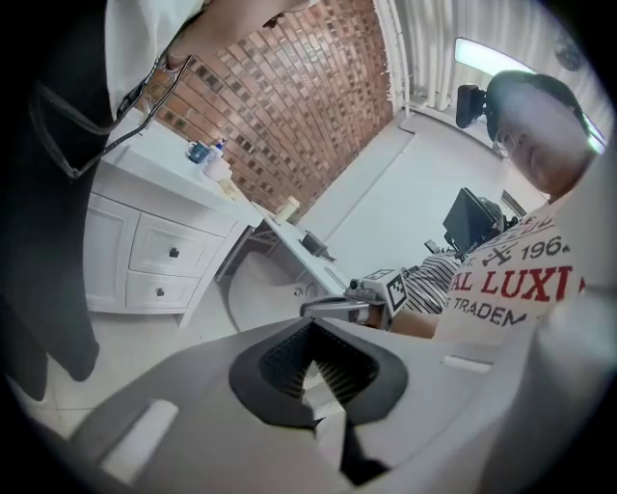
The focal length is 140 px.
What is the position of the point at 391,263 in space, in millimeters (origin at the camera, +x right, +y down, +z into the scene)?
(690, 162, 1129)

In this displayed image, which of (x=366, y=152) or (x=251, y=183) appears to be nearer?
(x=251, y=183)

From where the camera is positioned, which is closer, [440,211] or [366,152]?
[440,211]

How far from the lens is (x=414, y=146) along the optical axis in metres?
1.214

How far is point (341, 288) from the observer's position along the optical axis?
30.36 inches

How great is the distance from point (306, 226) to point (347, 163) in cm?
84.9

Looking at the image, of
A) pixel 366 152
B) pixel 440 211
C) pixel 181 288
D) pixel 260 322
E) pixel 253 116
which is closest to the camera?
pixel 181 288

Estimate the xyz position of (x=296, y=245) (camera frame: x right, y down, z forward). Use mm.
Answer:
(-80, 4, 838)

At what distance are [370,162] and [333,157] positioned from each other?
0.457 meters

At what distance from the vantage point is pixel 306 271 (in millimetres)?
1386

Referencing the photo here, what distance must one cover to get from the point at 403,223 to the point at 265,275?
1.216m

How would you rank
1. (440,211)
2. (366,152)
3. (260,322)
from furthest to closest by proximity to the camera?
(366,152) > (440,211) > (260,322)

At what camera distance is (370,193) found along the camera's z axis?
132.7 centimetres

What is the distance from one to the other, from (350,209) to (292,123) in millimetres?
901

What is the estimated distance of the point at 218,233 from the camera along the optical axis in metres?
0.487

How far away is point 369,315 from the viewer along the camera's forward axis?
0.718 ft

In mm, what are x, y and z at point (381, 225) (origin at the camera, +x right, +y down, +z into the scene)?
(641, -176, 1229)

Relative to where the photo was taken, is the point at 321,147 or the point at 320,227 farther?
the point at 320,227

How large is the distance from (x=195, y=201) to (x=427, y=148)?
6.611 feet

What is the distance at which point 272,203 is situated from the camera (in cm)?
119.5

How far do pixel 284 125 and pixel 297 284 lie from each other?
3.382ft

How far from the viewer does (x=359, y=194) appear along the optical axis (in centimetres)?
138.0

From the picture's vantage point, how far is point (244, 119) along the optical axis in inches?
24.71
